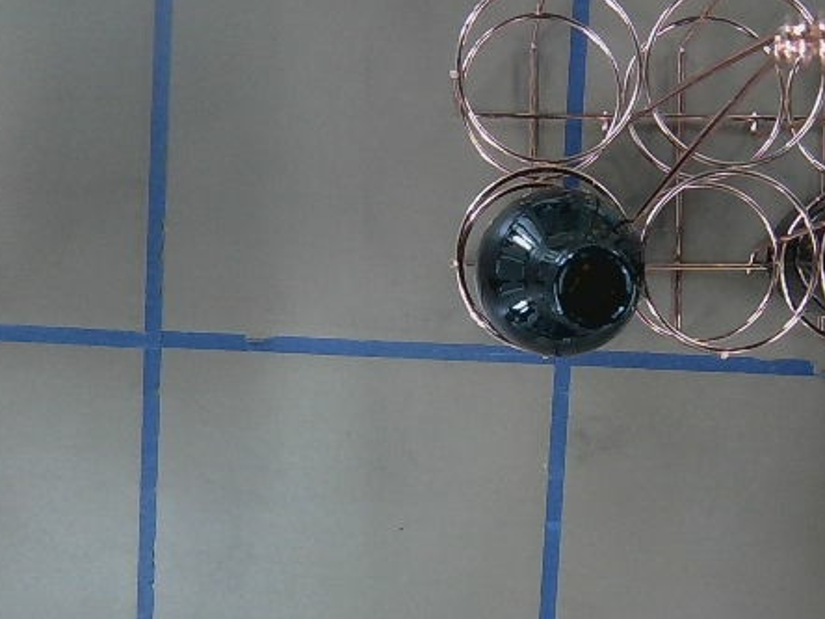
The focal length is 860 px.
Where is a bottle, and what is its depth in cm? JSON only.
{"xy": [558, 255], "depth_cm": 27.4}
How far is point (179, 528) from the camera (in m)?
0.518
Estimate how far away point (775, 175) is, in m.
0.515
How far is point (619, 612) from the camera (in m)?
0.531
